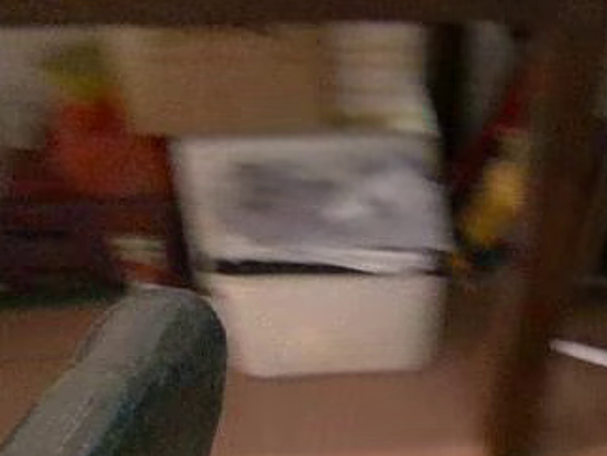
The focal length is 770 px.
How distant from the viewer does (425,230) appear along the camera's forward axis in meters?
1.006

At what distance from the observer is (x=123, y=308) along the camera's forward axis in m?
0.095

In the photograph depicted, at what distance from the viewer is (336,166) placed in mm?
1150

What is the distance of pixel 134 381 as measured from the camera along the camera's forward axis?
0.254 feet

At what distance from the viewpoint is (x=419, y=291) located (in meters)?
1.024

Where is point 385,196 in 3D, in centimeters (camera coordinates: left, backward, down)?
(-11.7, -107.5, -4.3)

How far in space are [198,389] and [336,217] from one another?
3.140ft

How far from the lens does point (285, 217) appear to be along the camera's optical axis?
3.447ft

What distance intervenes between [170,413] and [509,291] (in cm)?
81.5

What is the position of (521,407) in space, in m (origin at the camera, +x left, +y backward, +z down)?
(-0.273, -0.921, 0.226)

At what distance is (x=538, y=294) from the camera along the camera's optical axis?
2.702 feet

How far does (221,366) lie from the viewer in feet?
0.327

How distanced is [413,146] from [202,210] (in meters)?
0.333

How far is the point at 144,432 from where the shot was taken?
0.241 feet

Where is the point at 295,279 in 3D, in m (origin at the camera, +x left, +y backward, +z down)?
(0.008, -1.017, 0.068)
